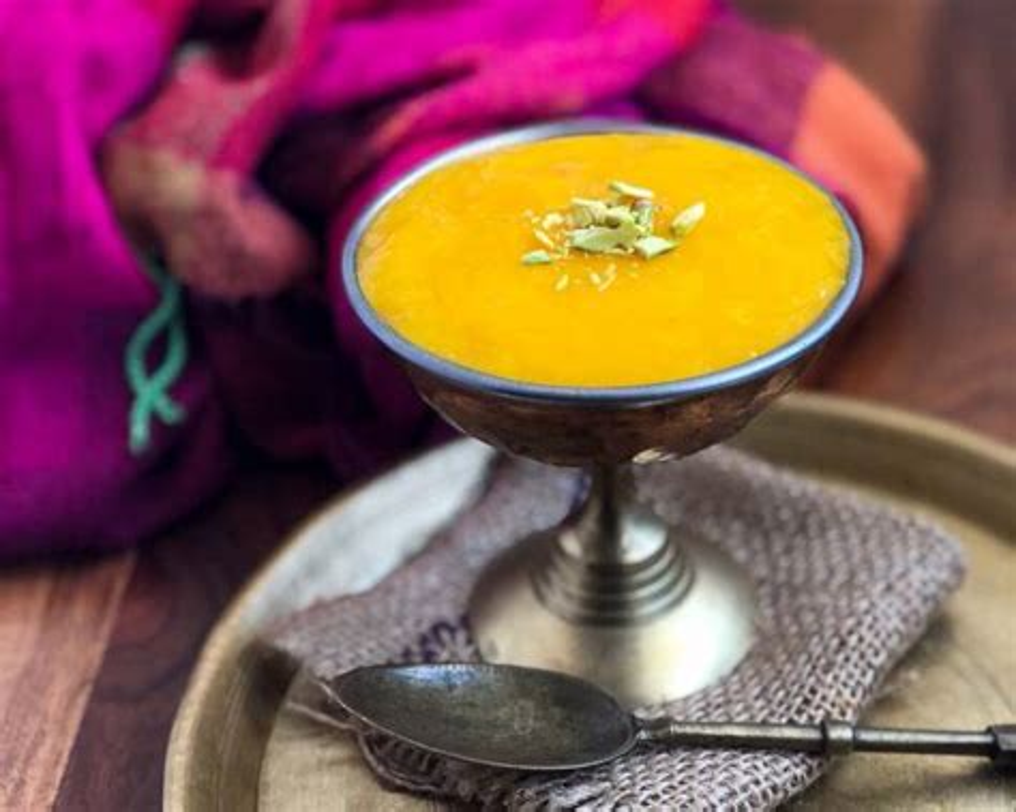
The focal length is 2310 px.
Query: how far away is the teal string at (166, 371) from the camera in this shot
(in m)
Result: About 0.473 metres.
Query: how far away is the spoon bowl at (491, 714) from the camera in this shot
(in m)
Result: About 0.393 metres.
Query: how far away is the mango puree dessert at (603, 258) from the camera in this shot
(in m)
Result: About 0.384 metres.
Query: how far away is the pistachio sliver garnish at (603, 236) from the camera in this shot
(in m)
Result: About 0.385 metres.
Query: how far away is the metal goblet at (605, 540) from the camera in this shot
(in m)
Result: About 0.423 metres.
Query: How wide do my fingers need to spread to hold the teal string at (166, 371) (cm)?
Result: About 1.2 centimetres.
